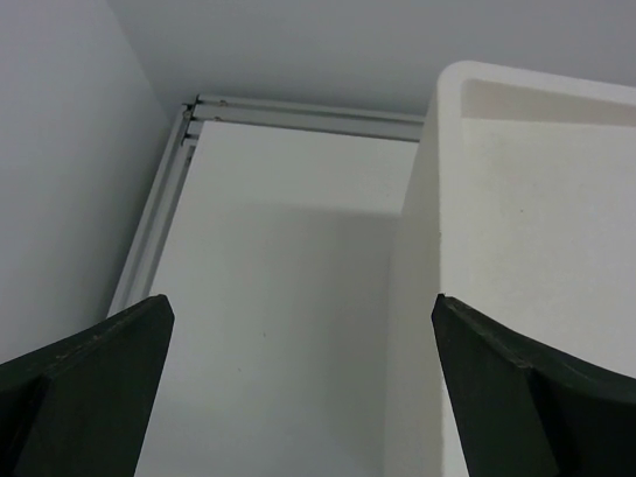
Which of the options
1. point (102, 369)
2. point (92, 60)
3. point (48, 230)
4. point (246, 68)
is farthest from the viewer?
point (246, 68)

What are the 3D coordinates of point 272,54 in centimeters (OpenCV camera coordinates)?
(-5.8, -23.6, 59.1)

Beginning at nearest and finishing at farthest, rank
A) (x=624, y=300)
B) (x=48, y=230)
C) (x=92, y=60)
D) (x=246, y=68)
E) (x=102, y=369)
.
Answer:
(x=102, y=369)
(x=624, y=300)
(x=48, y=230)
(x=92, y=60)
(x=246, y=68)

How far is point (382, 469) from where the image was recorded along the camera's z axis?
42.7cm

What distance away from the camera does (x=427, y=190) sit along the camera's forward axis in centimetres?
27.9

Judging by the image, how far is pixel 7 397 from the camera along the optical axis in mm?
73

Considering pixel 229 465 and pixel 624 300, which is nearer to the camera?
pixel 624 300

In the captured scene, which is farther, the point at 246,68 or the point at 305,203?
the point at 246,68

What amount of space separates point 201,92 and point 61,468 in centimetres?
65.4

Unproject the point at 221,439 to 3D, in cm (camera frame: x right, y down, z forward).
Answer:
(-9.6, 19.9, 44.7)

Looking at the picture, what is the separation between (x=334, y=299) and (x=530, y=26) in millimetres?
364

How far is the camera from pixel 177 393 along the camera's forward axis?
46.8 cm

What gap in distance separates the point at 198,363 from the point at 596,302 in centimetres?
37.7

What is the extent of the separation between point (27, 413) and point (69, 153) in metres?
0.51

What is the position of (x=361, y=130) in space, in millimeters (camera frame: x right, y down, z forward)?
(58, -144, 613)

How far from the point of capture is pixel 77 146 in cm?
53.1

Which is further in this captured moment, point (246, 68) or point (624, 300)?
point (246, 68)

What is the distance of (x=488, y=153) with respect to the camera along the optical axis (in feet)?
0.95

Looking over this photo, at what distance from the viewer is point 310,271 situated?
0.52m

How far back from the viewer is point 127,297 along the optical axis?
1.797 ft

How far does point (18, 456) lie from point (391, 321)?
1.317ft

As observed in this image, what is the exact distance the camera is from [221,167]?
588 mm

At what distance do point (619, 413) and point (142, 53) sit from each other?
2.259 feet
